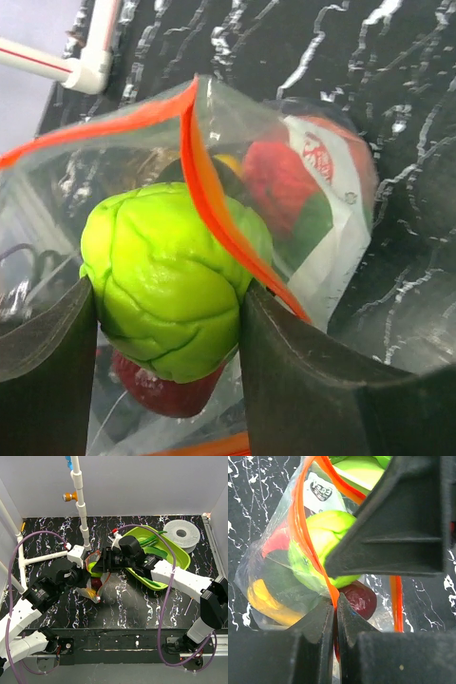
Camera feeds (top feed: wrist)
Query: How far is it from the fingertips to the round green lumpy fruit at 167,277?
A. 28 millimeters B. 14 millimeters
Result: A.
